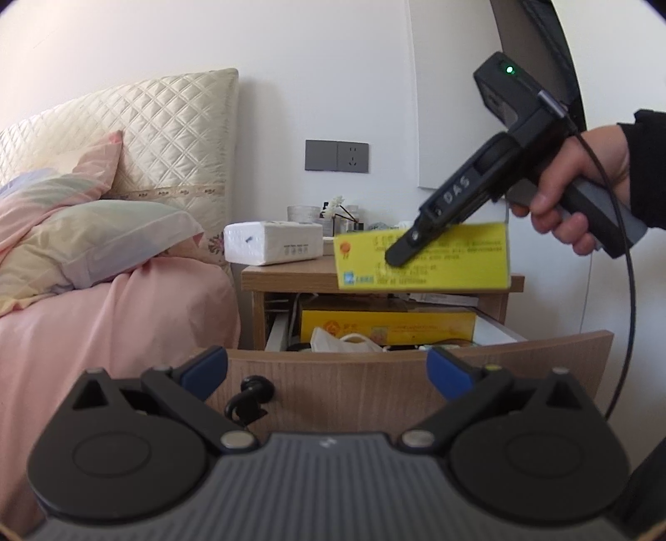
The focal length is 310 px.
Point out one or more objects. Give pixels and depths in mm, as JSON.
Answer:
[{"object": "white mask", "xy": [345, 338], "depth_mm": 394}, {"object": "open drawer", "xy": [416, 374], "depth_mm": 196}, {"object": "larger yellow box", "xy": [387, 328], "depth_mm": 413}]

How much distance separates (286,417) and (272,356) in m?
0.046

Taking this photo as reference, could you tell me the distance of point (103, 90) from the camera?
1.836 ft

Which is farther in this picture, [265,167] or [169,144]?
[265,167]

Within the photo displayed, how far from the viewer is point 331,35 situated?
695 millimetres

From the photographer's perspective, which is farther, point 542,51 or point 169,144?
point 542,51

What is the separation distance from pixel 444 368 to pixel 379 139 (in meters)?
0.778

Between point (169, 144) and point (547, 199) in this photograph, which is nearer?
point (547, 199)

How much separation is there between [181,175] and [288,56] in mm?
457

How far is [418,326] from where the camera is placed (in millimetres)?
421

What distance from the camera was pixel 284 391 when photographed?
193mm

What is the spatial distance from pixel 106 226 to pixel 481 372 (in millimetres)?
435

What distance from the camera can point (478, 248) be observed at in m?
0.210

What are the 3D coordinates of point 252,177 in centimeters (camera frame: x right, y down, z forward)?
(-20.7, -25.7, 75.3)

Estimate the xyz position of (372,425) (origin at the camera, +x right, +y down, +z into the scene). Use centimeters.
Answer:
(2.9, 10.6, 19.9)

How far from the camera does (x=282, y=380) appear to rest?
0.192m

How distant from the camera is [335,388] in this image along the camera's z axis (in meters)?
0.195

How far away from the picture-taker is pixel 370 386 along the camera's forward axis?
19.6cm
